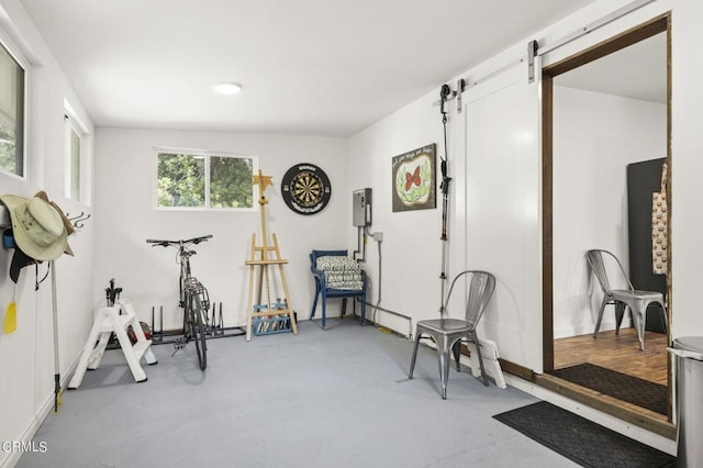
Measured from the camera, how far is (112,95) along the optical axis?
13.2ft

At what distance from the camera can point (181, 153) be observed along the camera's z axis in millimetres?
5512

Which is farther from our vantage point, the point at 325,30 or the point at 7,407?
the point at 325,30

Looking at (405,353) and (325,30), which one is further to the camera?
(405,353)

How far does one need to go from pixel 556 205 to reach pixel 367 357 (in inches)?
98.3

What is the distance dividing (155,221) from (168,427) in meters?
3.29

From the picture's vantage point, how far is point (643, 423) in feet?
7.64

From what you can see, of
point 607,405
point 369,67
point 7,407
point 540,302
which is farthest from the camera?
point 369,67

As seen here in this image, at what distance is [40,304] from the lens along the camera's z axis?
268 cm

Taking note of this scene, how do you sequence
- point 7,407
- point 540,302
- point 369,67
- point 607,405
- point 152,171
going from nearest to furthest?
point 7,407, point 607,405, point 540,302, point 369,67, point 152,171

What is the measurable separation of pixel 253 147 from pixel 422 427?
14.2 feet

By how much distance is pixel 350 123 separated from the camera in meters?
5.34

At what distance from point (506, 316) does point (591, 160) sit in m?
2.31

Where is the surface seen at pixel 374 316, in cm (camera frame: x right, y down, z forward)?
(30, 109, 548)

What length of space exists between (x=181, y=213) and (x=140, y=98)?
165cm

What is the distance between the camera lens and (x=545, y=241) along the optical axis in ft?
9.82

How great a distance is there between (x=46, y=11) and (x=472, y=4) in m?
2.61

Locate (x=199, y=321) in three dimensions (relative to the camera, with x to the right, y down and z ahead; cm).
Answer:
(-136, 78, 374)

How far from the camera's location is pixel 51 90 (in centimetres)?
304

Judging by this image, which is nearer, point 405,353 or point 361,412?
point 361,412

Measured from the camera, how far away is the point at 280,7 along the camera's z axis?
256 centimetres

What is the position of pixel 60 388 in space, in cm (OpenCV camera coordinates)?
(-217, 115, 311)

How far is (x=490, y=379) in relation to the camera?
10.9 ft
